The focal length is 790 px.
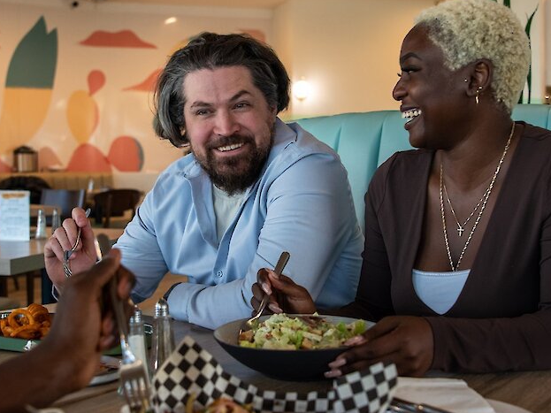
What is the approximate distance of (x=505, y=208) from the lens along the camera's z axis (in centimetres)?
162

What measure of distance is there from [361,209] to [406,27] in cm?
841

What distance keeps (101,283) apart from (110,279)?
0.03 meters

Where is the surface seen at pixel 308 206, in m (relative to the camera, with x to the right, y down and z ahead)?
(0.07, 0.00, 1.83)

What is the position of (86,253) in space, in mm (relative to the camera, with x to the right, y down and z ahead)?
(-402, 100, 1672)

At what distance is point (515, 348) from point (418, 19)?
93 cm

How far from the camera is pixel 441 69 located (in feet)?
5.85

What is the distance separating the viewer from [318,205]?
1.84m

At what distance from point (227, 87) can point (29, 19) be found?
8.53 metres

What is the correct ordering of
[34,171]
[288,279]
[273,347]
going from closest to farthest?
[273,347] → [288,279] → [34,171]

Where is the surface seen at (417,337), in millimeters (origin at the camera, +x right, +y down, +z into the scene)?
(206, 191, 1169)

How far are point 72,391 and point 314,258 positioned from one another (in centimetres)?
102

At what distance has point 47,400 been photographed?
2.61 ft

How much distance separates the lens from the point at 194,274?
2059 mm

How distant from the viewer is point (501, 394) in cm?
110

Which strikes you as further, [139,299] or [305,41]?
[305,41]

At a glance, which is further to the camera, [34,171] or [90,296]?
[34,171]

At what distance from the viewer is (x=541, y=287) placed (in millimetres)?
1494

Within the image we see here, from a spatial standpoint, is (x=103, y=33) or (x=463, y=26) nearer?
(x=463, y=26)

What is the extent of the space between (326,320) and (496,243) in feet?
1.51

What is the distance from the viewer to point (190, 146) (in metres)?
2.18

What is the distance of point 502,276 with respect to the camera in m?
1.61

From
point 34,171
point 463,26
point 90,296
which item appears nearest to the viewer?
point 90,296
